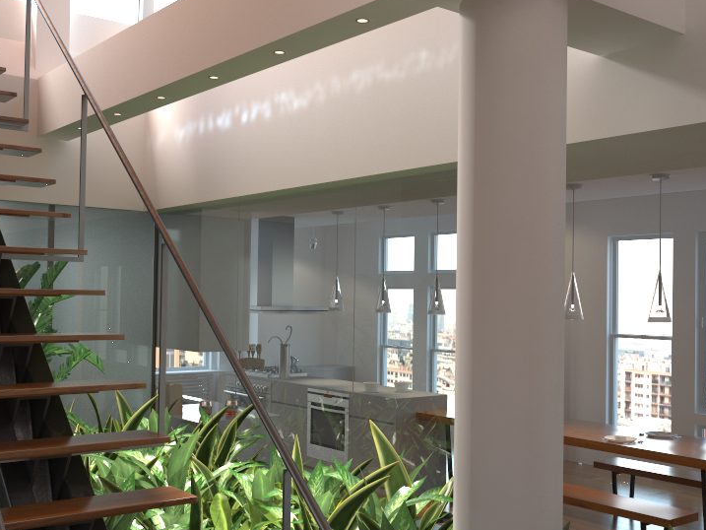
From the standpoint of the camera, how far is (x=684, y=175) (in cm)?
585

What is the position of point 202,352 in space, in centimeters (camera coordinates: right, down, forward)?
(-101, 58, 586)

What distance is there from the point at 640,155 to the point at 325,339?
1.99 metres

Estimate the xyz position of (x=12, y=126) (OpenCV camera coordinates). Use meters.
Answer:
(-1.67, -0.68, 4.32)

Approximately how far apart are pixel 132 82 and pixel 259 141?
797mm

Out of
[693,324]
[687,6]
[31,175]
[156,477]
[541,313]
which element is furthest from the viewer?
[693,324]

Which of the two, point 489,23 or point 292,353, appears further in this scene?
point 292,353

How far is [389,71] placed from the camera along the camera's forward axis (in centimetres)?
418

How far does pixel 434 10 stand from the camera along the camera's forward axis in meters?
3.95

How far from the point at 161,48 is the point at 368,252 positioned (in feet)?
4.77

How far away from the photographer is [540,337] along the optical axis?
2495 millimetres

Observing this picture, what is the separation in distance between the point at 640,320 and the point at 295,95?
5.14 metres

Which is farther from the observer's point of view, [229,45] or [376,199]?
[376,199]

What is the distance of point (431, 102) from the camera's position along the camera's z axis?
394 centimetres

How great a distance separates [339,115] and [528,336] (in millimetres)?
2301

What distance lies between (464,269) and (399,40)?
188 centimetres

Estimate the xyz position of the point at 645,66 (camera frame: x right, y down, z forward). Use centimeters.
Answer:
(103, -70, 306)

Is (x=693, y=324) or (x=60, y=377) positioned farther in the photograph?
(x=693, y=324)

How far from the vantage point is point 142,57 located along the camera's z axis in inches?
181

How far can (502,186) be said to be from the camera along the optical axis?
2.51 metres

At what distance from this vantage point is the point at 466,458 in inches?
100

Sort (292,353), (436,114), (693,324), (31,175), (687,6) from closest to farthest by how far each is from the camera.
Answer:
(687,6) < (436,114) < (292,353) < (31,175) < (693,324)

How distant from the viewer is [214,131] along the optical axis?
218 inches
